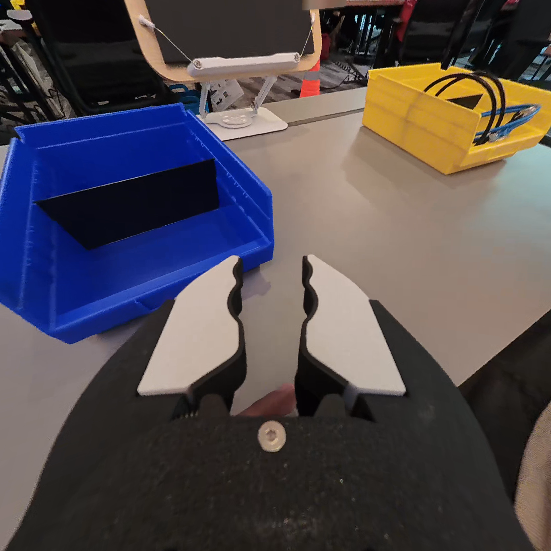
Prompt: does the point at (180,49) sit further than 7 inches away from the lens
[A] No
[B] Yes
Response: [B] Yes

Prompt: does the point at (301,75) sit further than 200 inches away from the lens
[A] Yes
[B] No
Response: [B] No

Prompt: does the point at (253,14) sit further than 9.7 inches away from the lens
[A] No
[B] Yes
Response: [B] Yes

Prompt: does the point at (348,226) sit further than 30 inches away from the lens
[A] Yes
[B] No
Response: [B] No

Prompt: does the point at (224,70) sit further than 7 inches away from the lens
[A] Yes
[B] No
Response: [A] Yes

Prompt: does the point at (359,168) sit further than 8 inches away from the lens
[A] No
[B] Yes
Response: [B] Yes

